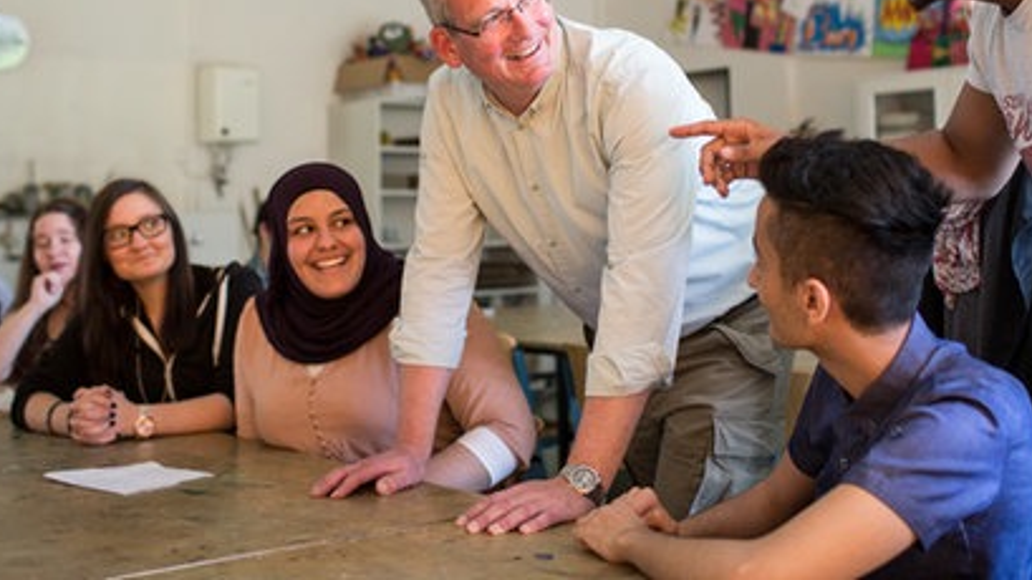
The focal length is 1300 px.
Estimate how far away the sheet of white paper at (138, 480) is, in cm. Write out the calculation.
Endpoints: (43, 476), (212, 474)
Actual size ≈ 28.7 cm
Size in pixels = √((212 - 43)² + (476 - 474)²) = 169 px
Distance = focal length · actual size / size in pixels = 1300 · 28.7 / 169 = 220.8 cm
